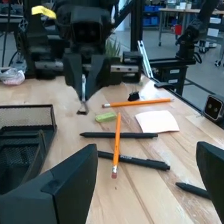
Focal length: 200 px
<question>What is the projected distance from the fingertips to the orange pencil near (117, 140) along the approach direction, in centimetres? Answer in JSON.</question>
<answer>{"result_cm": 21.4}</answer>
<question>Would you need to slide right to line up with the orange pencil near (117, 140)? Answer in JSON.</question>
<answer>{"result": false}</answer>
